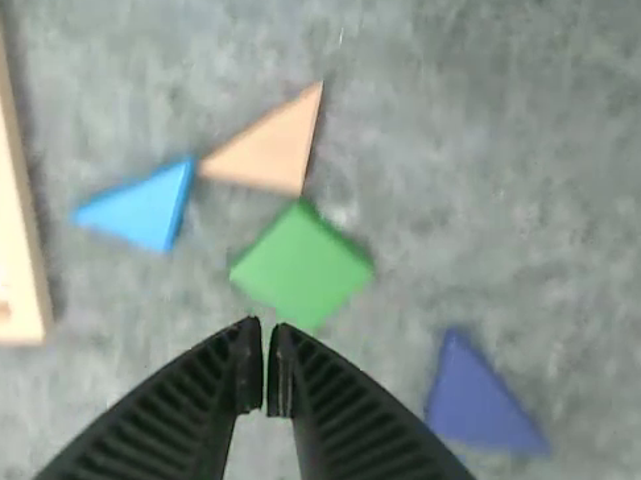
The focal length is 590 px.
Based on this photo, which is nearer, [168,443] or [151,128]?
[168,443]

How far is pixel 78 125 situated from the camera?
0.611 feet

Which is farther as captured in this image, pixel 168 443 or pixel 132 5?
pixel 132 5

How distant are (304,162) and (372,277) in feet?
0.16

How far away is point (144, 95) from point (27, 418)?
0.443 feet

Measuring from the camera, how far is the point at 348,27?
0.575 ft

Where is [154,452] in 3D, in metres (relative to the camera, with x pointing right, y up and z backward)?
(-0.025, -0.032, -0.089)

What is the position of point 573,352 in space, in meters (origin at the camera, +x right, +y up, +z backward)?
(0.090, -0.040, -0.214)

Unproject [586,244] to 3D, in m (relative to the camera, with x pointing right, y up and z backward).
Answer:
(0.088, -0.002, -0.199)

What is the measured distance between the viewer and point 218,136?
187mm

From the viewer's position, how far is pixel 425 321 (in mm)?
210

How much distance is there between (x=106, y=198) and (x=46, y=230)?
0.03m

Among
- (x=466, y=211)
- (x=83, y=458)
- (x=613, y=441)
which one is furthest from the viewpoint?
(x=613, y=441)

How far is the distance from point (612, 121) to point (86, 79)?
161 millimetres

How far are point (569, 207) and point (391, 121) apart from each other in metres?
0.07

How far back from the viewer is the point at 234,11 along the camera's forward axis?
0.17 metres

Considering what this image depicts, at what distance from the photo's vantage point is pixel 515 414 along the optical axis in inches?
8.45

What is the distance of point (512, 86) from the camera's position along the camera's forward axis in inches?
7.13

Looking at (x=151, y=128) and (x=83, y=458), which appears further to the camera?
(x=151, y=128)

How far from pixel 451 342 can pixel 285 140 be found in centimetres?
9.0

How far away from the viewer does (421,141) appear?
0.19m

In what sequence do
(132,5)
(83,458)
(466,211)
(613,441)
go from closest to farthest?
(83,458)
(132,5)
(466,211)
(613,441)

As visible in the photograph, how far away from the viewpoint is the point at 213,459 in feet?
0.32
